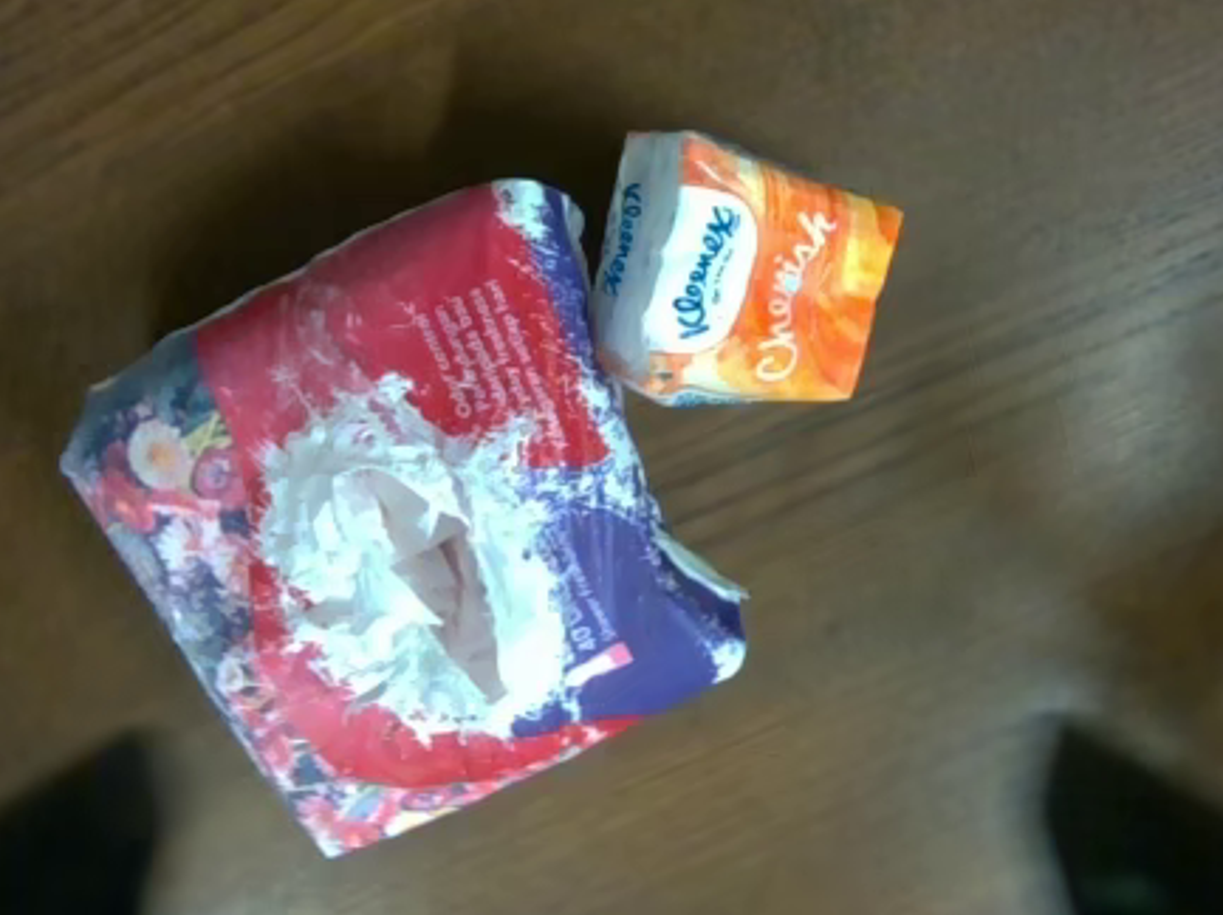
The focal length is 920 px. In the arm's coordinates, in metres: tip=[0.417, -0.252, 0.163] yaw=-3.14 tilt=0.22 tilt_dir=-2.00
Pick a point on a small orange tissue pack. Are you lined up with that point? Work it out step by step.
Small orange tissue pack: at (744, 272)
Where the gripper would land: (558, 478)
Error right in the image ~ 0.042 m
Error up in the image ~ 0.042 m
Image right, in the arm's axes = (cos(yaw), sin(yaw)) = (cos(-3.14), sin(-3.14)) = (-1.000, -0.002)
Image up, in the arm's axes = (-sin(yaw), cos(yaw)) = (0.002, -1.000)
Move = error right * image right + error up * image up = 0.042 * (-1.000, -0.002) + 0.042 * (0.002, -1.000) = (-0.042, -0.042) m
New position = tip + move = (0.417, -0.252) + (-0.042, -0.042) = (0.375, -0.294) m
Distance to move = sqrt((-0.042)**2 + (-0.042)**2) = 0.059 m
Lined up (within 0.02 m)? 0.059 >= 0.02, so no
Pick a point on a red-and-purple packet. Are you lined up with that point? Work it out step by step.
Red-and-purple packet: at (410, 543)
Where the gripper would land: (558, 478)
Error right in the image ~ -0.031 m
Error up in the image ~ -0.013 m
Image right, in the arm's axes = (cos(yaw), sin(yaw)) = (cos(-3.14), sin(-3.14)) = (-1.000, -0.002)
Image up, in the arm's axes = (-sin(yaw), cos(yaw)) = (0.002, -1.000)
Move = error right * image right + error up * image up = -0.031 * (-1.000, -0.002) + (-0.013) * (0.002, -1.000) = (0.031, 0.013) m
New position = tip + move = (0.417, -0.252) + (0.031, 0.013) = (0.448, -0.239) m
Distance to move = sqrt(0.031**2 + 0.013**2) = 0.034 m
Lined up (within 0.02 m)? 0.034 >= 0.02, so no
